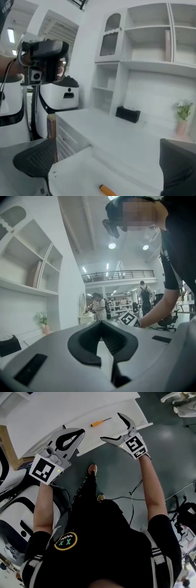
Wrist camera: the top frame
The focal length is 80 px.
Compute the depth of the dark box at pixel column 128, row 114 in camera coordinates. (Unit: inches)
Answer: 26.5 inches
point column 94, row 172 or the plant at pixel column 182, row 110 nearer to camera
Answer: point column 94, row 172
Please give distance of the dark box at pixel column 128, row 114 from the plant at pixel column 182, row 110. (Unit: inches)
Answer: 17.4 inches
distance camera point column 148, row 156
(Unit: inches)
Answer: 11.1 inches
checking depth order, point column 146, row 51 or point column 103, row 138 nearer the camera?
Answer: point column 103, row 138
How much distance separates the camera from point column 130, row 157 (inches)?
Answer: 10.9 inches
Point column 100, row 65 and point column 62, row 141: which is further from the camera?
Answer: point column 100, row 65
